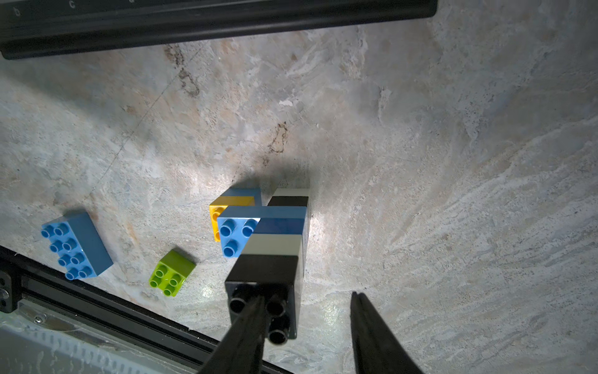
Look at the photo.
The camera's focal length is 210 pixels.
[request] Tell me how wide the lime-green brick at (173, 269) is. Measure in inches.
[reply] 1.2 in
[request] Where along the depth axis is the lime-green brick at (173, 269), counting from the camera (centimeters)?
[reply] 22.0 cm
